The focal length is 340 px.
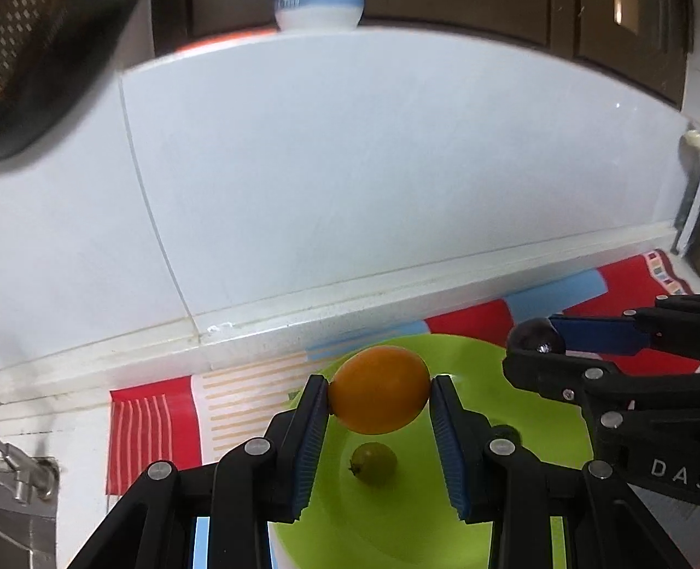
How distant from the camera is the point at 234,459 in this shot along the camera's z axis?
7.2 cm

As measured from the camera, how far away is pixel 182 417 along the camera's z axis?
0.226 meters

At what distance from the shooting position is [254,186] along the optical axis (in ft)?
0.661

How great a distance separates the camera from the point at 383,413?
108 millimetres

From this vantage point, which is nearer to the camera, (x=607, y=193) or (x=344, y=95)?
(x=344, y=95)

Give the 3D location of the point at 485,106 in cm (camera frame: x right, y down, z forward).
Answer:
(9.5, -13.1, 20.5)

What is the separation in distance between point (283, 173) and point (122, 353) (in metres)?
0.198

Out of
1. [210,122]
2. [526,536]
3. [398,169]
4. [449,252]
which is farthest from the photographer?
[449,252]

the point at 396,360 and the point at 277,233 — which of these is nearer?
the point at 396,360

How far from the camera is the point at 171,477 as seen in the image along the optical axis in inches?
2.50

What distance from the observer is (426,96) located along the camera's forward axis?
0.193 metres

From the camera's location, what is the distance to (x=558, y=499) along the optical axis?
0.055 metres

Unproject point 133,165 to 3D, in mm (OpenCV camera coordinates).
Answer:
(-135, -74, 167)

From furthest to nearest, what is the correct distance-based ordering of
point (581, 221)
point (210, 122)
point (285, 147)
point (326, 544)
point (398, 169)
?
point (581, 221) > point (398, 169) > point (285, 147) > point (210, 122) > point (326, 544)

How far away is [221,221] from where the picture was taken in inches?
8.19

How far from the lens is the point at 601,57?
0.248 metres

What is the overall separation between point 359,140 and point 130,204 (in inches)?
6.06

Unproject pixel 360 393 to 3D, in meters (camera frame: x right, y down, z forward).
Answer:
(0.003, 0.037, 0.110)

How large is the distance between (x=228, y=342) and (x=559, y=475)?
0.783ft

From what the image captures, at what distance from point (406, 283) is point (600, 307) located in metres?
0.229

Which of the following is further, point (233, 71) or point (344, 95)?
point (344, 95)

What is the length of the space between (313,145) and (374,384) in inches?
5.97
